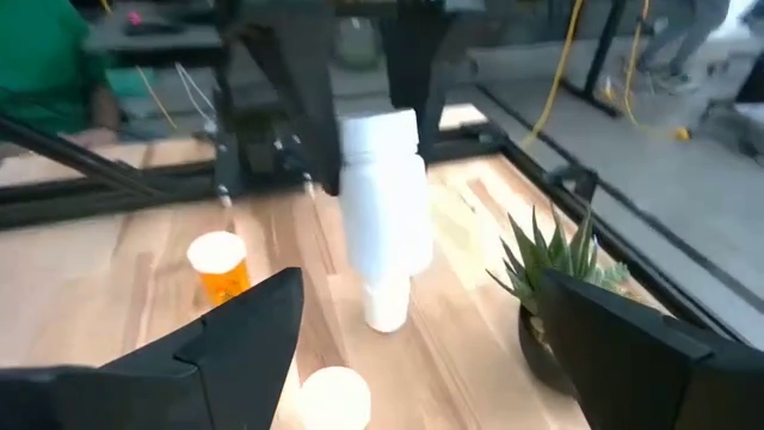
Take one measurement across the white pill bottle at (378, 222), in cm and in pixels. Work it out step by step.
True size ≈ 3.9 cm
Opposite edges: (344, 227), (430, 217)
Apparent size = √((430 - 344)² + (227 - 217)²) = 87 px
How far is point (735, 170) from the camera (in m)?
2.250
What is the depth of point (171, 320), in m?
0.359
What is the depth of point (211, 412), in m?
0.061
